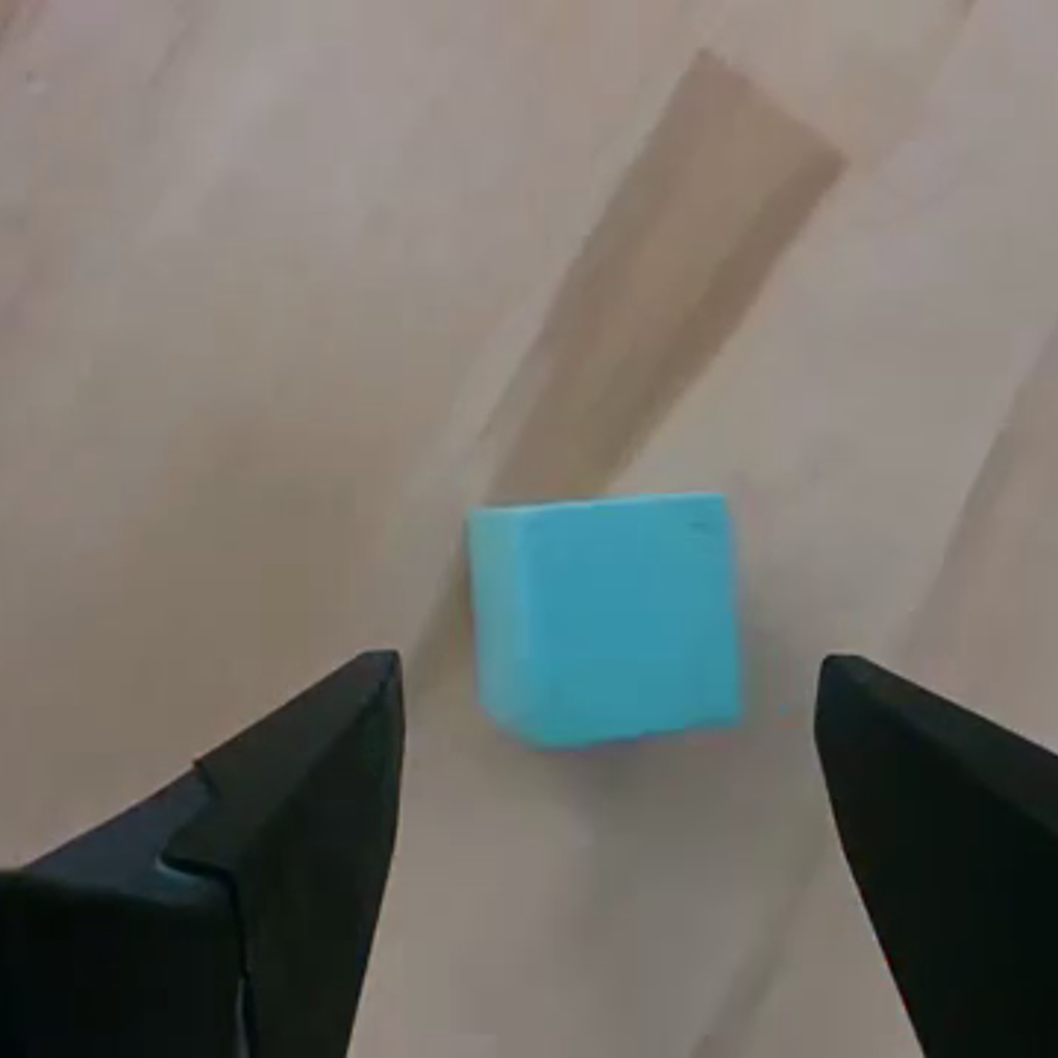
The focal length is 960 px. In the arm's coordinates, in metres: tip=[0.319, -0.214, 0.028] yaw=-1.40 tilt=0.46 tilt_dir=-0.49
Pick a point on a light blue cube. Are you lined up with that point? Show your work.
Light blue cube: at (603, 615)
Spot straight below the gripper: (595, 685)
Offset right in the picture ≈ 0.002 m
Offset up in the picture ≈ 0.009 m
Picture right, in the arm's axes = (cos(yaw), sin(yaw)) = (cos(-1.40), sin(-1.40)) = (0.170, -0.985)
Picture up, in the arm's axes = (-sin(yaw), cos(yaw)) = (0.985, 0.170)
Move = offset right × picture right + offset up × picture up = 0.002 × (0.170, -0.985) + 0.009 × (0.985, 0.170) = (0.009, 0.000) m
Goal = tip + move = (0.319, -0.214) + (0.009, 0.000) = (0.328, -0.214) m
Distance to move = √(0.009² + 0.000²) = 0.009 m
Lined up (within 0.02 m)? 0.009 < 0.02, so yes
